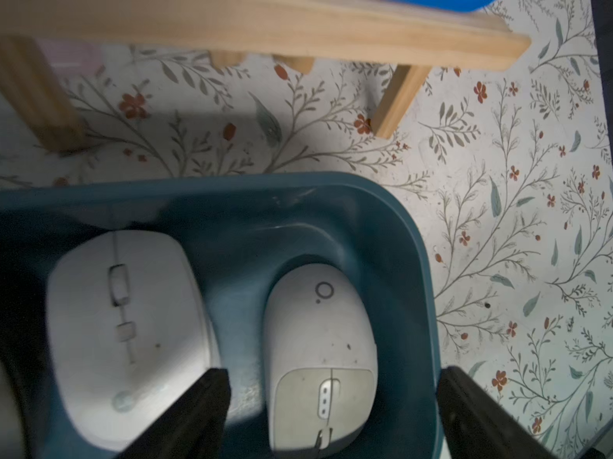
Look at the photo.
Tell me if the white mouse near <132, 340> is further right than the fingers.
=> Nope.
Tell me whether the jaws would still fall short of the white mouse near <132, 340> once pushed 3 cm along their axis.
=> Nope.
